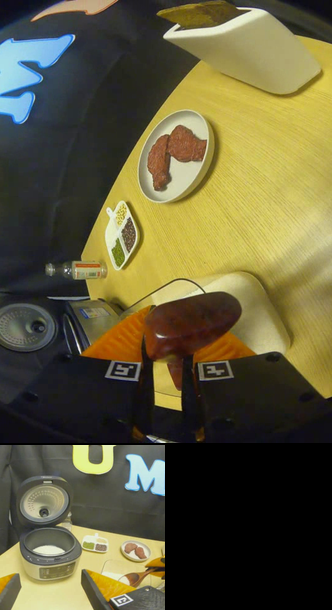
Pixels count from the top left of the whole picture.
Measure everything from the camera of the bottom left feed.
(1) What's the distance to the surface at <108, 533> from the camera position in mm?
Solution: 992mm.
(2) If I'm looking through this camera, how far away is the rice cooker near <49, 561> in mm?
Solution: 395mm.
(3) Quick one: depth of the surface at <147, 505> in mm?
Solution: 948mm.
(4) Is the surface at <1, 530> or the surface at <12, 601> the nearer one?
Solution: The surface at <12, 601>.
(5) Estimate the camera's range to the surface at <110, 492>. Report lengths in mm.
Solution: 926mm.
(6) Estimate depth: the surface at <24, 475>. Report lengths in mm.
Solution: 887mm.
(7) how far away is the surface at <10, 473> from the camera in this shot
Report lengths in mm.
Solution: 855mm.
